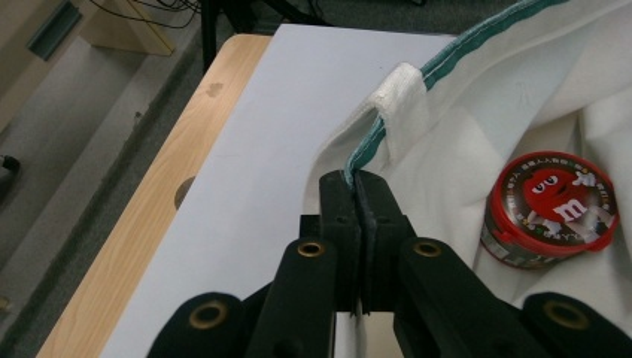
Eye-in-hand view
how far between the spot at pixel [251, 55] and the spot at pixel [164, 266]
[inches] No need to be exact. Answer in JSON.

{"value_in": 12}

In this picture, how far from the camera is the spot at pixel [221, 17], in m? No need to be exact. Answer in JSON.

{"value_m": 1.41}

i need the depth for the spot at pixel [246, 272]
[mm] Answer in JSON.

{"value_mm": 303}

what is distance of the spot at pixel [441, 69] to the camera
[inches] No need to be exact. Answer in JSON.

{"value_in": 4}

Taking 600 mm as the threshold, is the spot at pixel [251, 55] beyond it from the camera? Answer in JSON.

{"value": false}

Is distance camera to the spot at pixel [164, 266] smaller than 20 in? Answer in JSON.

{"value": true}

